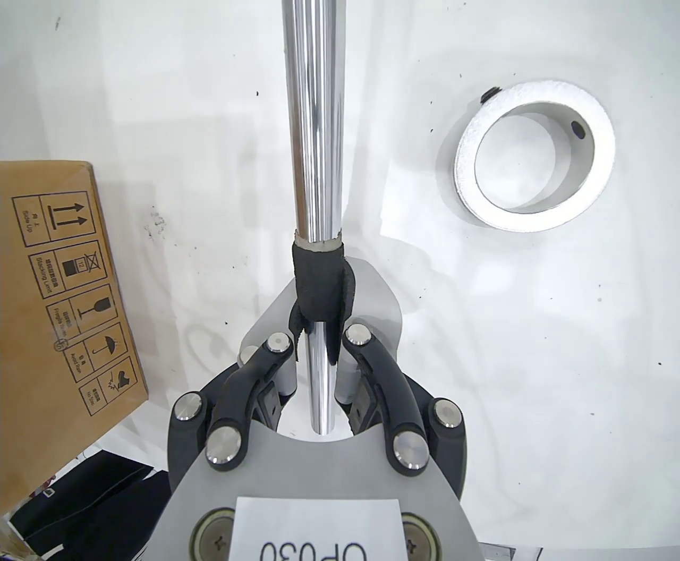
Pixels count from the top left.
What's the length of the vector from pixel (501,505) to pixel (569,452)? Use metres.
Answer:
approx. 0.062 m
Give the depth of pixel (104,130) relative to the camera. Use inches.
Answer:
approx. 6.6 in
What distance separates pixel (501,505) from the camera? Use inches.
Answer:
approx. 5.8 in
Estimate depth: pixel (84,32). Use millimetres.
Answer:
approx. 146 mm
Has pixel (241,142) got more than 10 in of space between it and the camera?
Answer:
nope
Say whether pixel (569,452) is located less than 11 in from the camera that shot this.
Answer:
yep
